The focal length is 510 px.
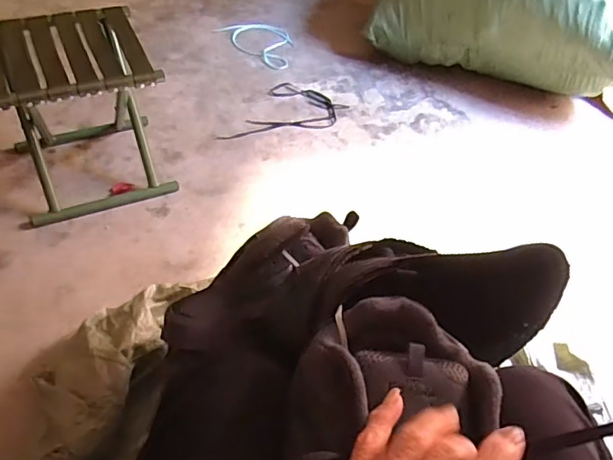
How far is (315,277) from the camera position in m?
0.473

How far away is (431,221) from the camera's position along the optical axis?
1.360 metres

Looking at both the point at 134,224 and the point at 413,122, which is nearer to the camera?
the point at 134,224

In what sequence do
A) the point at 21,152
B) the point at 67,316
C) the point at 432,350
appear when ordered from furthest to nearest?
the point at 21,152 → the point at 67,316 → the point at 432,350

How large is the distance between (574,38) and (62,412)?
142.3 cm

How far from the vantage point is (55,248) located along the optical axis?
99.9cm

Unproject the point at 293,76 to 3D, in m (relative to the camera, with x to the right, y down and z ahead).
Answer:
(-0.039, -0.445, 1.495)

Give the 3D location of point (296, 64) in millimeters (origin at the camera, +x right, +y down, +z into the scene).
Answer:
(-30, -494, 1541)

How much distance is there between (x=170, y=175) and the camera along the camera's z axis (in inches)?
46.40

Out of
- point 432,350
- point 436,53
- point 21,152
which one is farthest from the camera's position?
point 436,53

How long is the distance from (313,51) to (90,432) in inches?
49.86

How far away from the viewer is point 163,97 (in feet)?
4.430

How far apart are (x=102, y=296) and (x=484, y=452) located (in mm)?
832

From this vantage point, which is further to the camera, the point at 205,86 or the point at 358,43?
the point at 358,43

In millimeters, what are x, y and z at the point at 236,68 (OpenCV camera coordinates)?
(-202, -464, 1477)

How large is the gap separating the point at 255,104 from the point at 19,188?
617 mm

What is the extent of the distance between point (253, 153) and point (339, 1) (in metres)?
0.877

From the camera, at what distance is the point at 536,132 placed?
1444 mm

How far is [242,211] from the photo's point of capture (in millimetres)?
1131

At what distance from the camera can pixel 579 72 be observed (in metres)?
1.400

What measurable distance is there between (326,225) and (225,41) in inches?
44.08

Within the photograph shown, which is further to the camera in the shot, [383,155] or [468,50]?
[468,50]

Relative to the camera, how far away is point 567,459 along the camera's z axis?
351 millimetres
